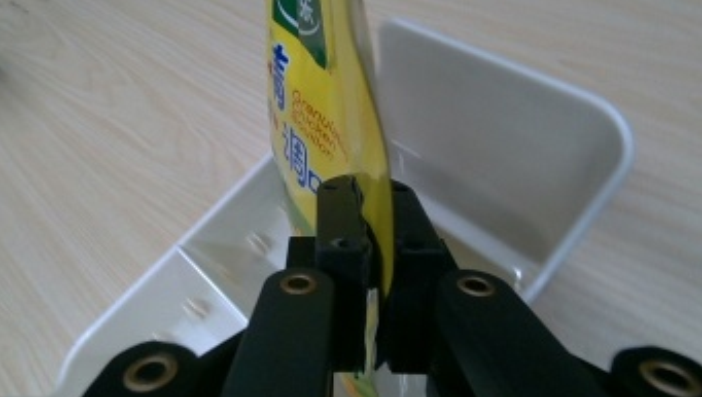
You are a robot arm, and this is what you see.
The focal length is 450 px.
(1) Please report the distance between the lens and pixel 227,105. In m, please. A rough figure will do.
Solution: 0.33 metres
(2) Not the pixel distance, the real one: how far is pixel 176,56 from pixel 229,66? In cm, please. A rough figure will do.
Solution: 6 centimetres
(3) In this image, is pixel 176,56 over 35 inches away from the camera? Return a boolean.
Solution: false
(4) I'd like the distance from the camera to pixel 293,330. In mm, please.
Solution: 60 millimetres
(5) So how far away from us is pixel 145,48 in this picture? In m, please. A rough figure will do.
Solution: 0.39 metres
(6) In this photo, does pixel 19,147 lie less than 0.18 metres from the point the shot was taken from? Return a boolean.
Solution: false
